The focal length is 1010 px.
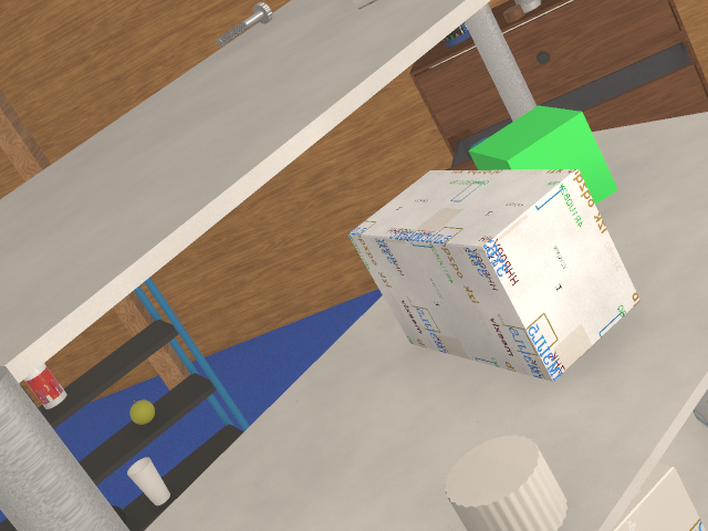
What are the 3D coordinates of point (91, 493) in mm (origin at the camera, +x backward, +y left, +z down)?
(-243, 63, 55)

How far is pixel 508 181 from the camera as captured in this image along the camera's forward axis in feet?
1.639

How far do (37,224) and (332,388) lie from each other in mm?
239

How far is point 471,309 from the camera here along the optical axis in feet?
1.614

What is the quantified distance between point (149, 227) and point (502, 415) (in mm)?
238

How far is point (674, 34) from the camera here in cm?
209.4

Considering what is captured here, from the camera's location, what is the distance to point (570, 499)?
39.7 cm

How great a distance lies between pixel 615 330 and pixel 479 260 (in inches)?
3.22

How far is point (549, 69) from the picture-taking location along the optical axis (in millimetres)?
2171

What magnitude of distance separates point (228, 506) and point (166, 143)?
0.215m

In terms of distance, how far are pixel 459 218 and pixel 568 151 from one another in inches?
5.65

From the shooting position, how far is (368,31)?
38.5cm

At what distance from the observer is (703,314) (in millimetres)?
461

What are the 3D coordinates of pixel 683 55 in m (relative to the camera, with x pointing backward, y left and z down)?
(-2.167, -0.701, -0.446)

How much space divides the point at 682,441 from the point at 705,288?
24.5 centimetres

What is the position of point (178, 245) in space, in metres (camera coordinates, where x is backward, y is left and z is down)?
(-0.270, 0.047, -0.005)

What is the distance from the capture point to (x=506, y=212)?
1.534 ft

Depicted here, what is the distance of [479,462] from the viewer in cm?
40.0
